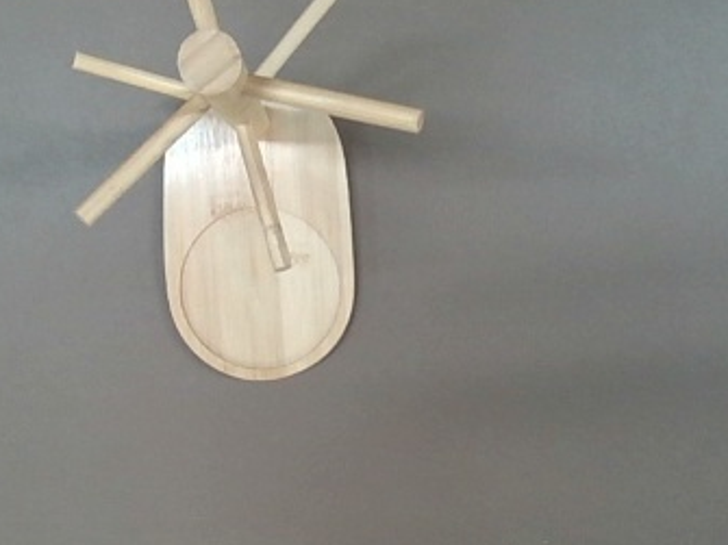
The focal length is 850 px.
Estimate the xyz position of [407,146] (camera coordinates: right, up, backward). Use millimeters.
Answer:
(30, 91, -627)

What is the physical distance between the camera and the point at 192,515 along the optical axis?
2.104 feet

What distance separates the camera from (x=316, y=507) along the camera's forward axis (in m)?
0.647

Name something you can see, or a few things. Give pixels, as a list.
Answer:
- rack (250, 213)

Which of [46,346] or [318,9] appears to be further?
[46,346]

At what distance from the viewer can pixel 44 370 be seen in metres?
0.622

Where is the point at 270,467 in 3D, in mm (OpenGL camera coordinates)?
(-73, -152, -642)

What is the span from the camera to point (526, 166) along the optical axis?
0.635 meters

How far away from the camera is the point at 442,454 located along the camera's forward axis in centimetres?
65.1

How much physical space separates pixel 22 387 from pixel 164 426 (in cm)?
11.2

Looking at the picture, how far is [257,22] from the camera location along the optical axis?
611mm

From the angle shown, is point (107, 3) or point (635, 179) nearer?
point (107, 3)

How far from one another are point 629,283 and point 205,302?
317 millimetres

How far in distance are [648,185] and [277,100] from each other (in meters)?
0.370

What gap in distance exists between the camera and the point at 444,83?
625 millimetres

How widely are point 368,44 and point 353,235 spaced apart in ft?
0.451

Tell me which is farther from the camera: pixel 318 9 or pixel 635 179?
pixel 635 179

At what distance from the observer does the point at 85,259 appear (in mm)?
617
